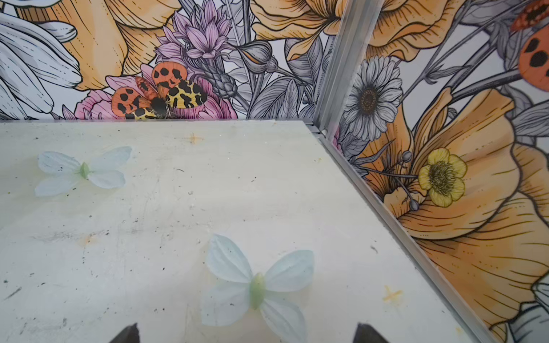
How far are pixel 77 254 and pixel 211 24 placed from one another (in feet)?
1.099

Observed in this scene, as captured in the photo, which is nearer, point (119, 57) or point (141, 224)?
point (141, 224)

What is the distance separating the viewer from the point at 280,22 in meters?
0.408

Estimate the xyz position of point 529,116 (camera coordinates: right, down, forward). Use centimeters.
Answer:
(22.4, -4.3, 25.3)

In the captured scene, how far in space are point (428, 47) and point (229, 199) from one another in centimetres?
30.1

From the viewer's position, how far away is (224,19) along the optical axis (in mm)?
378

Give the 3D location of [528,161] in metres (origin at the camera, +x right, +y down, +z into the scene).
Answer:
(0.227, -0.006, 0.252)

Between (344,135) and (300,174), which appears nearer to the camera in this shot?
(300,174)

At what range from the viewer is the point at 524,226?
0.252 meters

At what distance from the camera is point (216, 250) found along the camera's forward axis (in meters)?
0.222

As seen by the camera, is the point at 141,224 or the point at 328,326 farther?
the point at 141,224

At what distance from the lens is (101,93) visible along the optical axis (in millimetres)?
370

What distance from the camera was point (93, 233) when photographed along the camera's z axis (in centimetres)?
20.8

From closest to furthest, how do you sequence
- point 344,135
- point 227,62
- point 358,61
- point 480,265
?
point 480,265, point 227,62, point 358,61, point 344,135

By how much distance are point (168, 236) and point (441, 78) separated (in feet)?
1.161

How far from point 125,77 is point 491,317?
1.792 feet

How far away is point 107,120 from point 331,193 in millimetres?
348

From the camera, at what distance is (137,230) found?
0.723ft

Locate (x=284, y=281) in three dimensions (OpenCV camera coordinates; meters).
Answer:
(0.008, 0.093, 0.213)

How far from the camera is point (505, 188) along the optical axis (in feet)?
0.872

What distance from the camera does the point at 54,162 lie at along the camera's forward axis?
0.882 feet

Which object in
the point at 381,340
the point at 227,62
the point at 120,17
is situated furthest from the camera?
the point at 227,62

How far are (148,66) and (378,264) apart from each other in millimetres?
401
